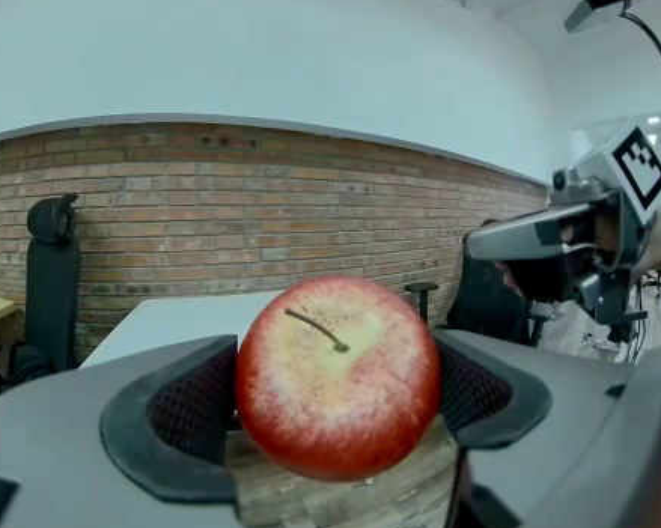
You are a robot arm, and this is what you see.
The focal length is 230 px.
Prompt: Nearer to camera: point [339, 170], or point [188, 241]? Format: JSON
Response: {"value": "point [188, 241]"}

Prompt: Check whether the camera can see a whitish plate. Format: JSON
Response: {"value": false}

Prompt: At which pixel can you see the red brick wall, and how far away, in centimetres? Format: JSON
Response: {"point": [205, 205], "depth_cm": 78}

